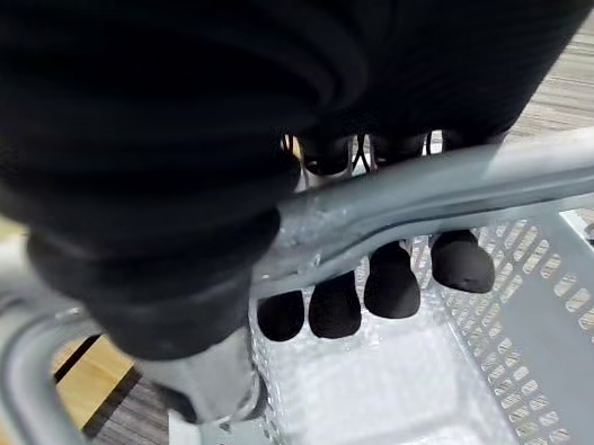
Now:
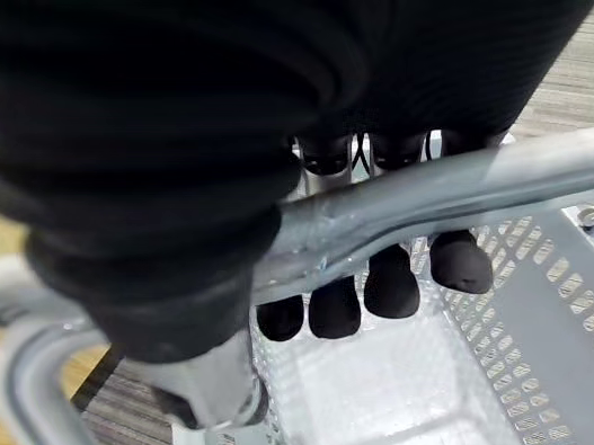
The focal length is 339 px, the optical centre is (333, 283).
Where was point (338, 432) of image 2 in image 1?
out of view
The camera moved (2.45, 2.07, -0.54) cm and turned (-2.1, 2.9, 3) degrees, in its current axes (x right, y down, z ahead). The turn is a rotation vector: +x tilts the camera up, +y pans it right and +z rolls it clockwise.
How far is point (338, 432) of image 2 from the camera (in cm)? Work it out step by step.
Match in image 1: out of view, so can't triangulate
Estimated depth ≈ 33.9 cm
